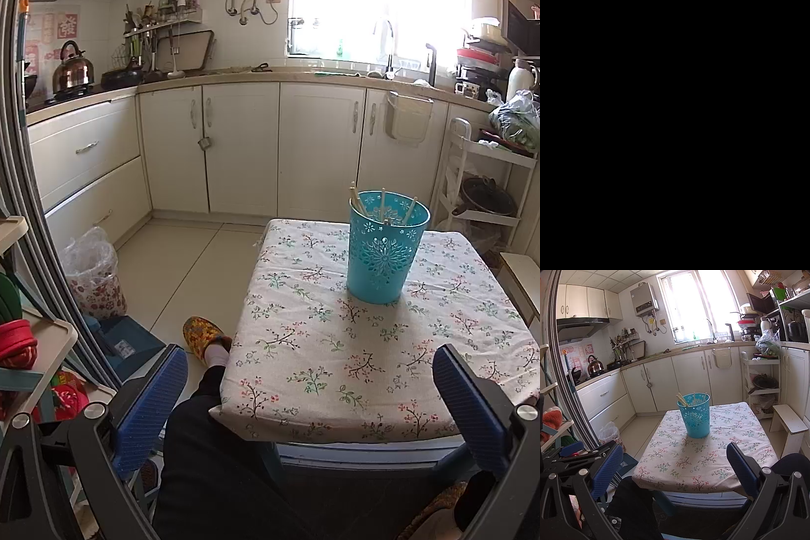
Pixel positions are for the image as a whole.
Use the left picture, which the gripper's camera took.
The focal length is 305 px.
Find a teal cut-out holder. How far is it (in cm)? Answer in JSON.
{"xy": [385, 249], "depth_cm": 43.9}
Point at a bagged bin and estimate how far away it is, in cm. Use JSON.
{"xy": [93, 271], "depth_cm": 80.3}
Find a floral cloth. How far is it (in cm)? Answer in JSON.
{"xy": [359, 376], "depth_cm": 38.3}
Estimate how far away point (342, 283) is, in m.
0.554
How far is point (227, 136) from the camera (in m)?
1.288
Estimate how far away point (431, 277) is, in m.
0.579
